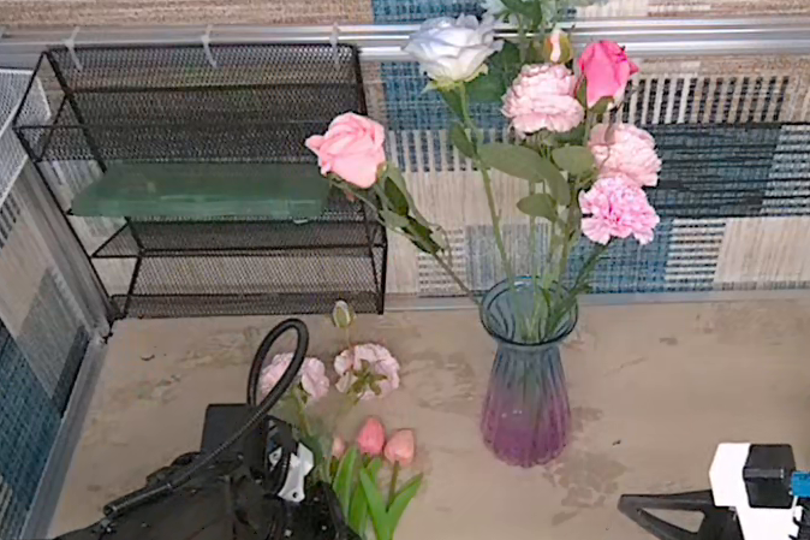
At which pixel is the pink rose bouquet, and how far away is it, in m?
(536, 174), 0.872 m
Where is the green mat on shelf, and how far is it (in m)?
(142, 189), 0.995 m
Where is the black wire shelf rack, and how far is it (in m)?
(195, 171), 1.089 m
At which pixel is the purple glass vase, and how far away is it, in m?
(528, 320), 0.955 m
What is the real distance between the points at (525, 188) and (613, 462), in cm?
34.8
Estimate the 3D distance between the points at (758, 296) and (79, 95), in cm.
87.5
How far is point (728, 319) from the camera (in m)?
1.216
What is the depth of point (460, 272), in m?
1.229
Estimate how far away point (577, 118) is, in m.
0.815
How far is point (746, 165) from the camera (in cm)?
112.6
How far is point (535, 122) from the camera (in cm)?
80.1
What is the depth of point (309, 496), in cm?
89.2
